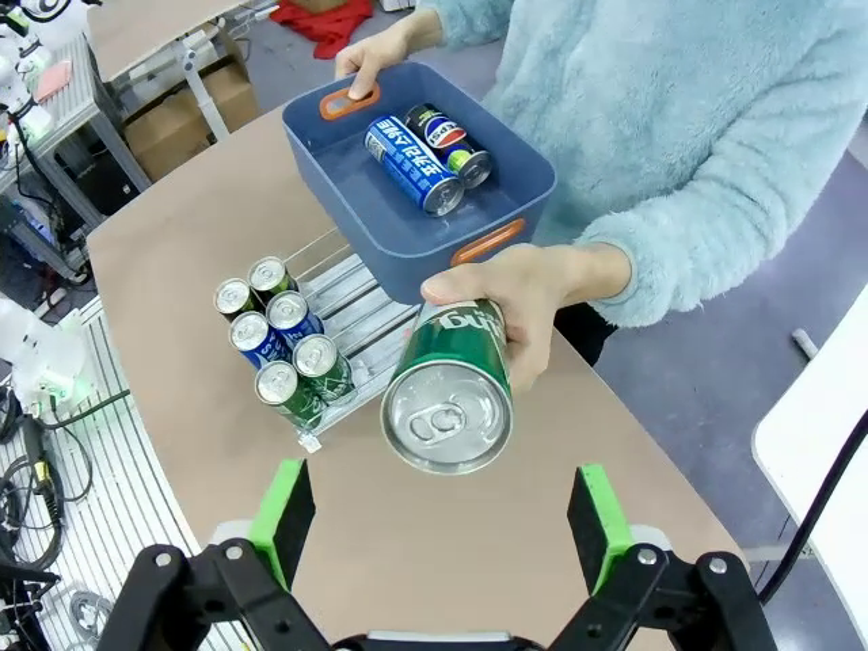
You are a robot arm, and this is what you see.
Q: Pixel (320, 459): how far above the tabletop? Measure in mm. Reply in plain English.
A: It's 0 mm up.
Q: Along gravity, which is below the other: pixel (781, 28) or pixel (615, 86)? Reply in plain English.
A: Pixel (615, 86) is lower.
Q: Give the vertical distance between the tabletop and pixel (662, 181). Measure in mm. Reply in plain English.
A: It's 261 mm up.
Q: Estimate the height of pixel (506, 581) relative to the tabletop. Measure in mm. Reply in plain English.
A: It's 0 mm up.
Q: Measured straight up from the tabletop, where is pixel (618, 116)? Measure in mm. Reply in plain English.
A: It's 304 mm up.
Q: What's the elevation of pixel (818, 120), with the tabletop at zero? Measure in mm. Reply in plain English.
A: Its height is 407 mm.
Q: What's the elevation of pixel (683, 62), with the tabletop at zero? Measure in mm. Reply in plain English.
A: It's 389 mm up.
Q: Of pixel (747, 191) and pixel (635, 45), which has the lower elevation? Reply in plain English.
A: Pixel (747, 191) is lower.
